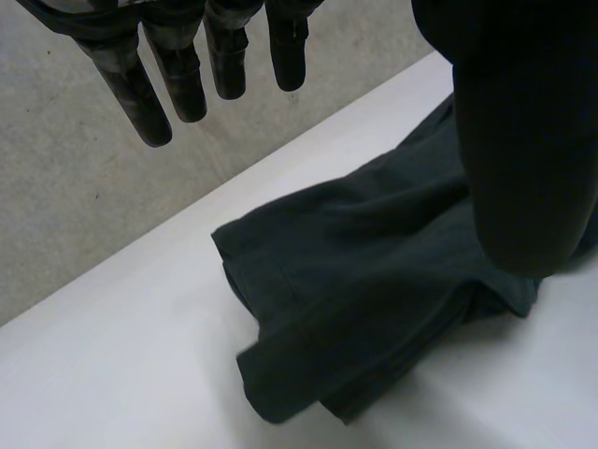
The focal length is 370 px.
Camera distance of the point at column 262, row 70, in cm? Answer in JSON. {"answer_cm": 72.2}
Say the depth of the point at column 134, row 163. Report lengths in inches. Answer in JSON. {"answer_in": 25.4}
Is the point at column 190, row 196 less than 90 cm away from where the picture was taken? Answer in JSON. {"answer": true}
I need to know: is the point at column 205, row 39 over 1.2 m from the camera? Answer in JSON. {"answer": false}
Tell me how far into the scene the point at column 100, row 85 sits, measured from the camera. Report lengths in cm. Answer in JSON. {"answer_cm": 59.7}
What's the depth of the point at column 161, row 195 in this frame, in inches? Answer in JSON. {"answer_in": 26.7}
